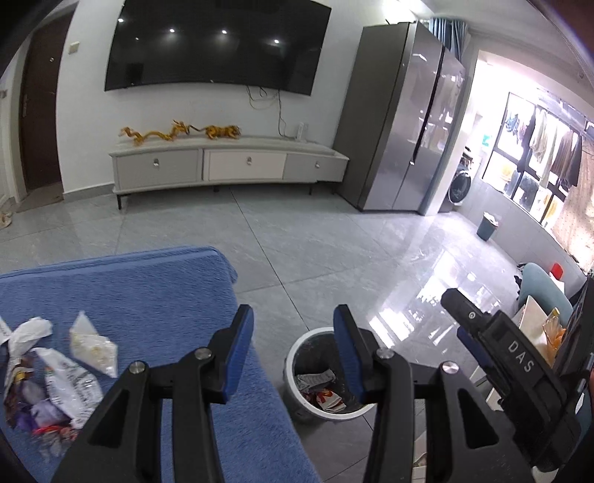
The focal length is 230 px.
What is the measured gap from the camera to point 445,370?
0.062 metres

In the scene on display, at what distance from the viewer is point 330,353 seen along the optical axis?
0.604 meters

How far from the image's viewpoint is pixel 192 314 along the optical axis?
0.293 meters

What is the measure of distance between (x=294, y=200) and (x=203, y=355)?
177.8cm

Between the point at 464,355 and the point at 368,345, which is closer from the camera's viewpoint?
the point at 368,345

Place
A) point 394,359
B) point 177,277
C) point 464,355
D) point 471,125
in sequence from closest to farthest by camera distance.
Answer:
point 394,359 < point 177,277 < point 464,355 < point 471,125

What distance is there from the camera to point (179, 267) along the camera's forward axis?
355 millimetres

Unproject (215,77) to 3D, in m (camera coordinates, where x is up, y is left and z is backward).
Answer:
(1.188, 0.539, -1.165)

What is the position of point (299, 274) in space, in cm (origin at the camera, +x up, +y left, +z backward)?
(-12.0, -2.7, -111.7)

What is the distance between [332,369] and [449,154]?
7.653ft

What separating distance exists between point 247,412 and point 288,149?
164.6cm

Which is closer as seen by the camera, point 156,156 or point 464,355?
point 464,355

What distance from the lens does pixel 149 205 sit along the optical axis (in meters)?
1.316

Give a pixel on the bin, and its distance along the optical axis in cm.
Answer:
[297,353], 51.0 cm

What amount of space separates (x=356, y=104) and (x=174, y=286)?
6.540ft

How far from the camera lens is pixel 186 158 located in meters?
1.262

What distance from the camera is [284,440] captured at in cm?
18.7

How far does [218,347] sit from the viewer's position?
82 mm
